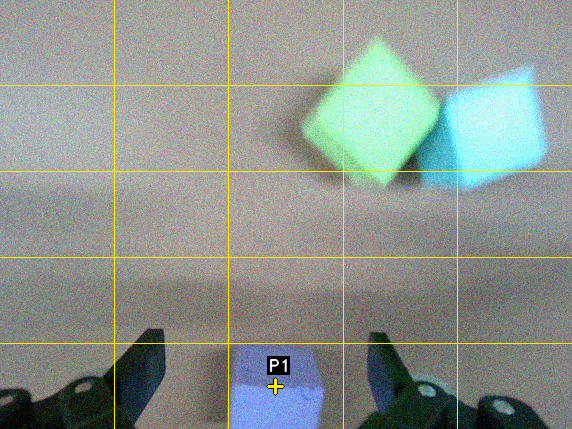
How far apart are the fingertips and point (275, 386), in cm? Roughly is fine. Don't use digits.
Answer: seven centimetres
